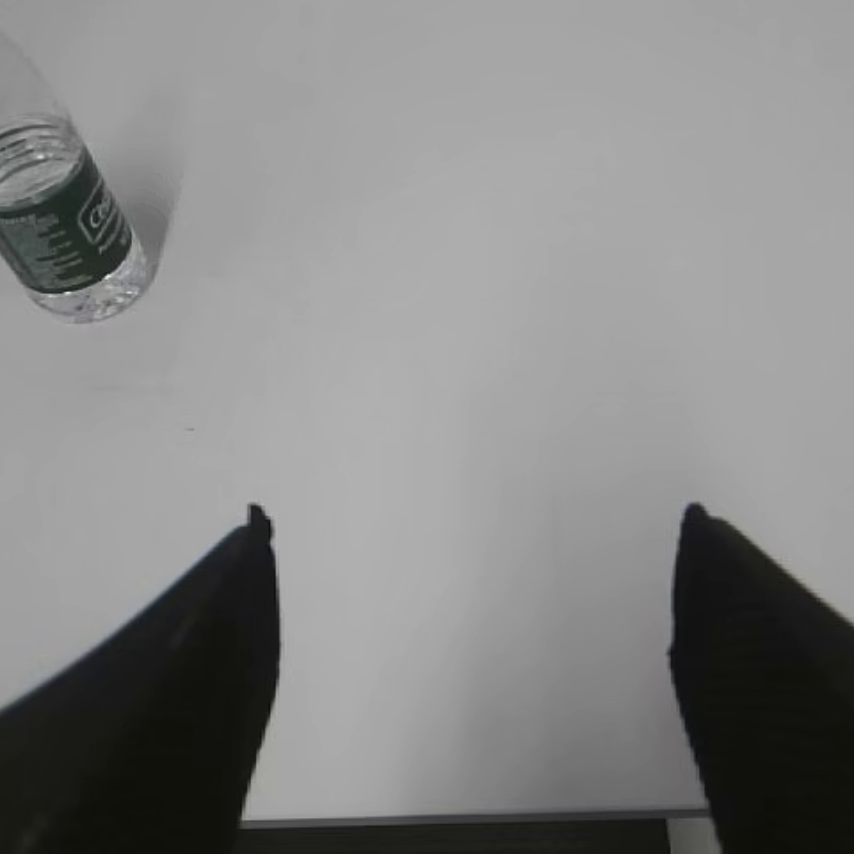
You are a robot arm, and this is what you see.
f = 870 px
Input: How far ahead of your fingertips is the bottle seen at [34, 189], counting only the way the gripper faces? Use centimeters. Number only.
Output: 29.8
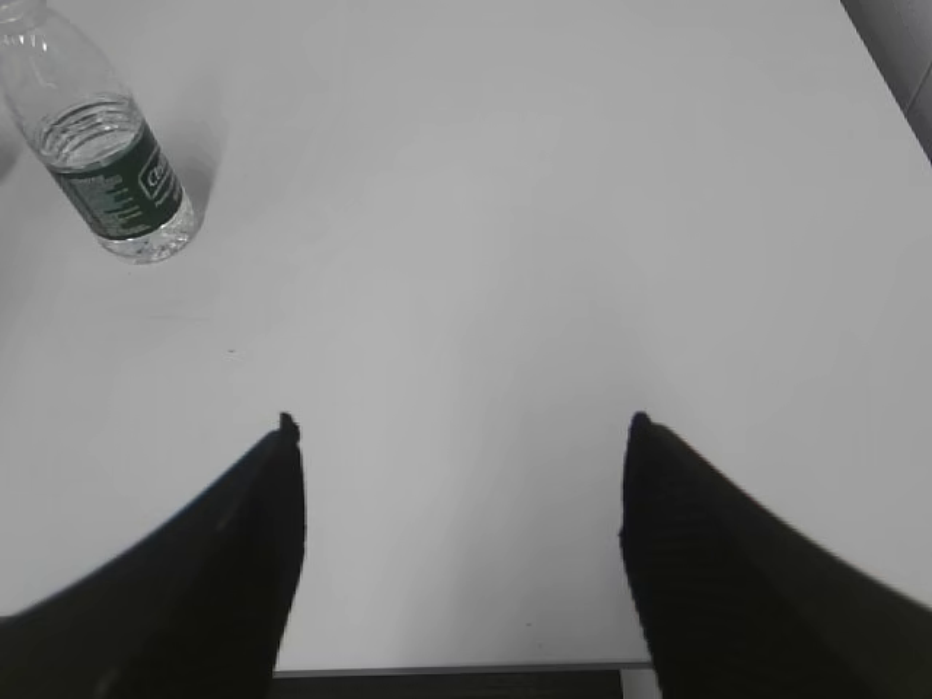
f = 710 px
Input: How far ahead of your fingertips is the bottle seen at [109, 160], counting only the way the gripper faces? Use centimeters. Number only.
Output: 29.9
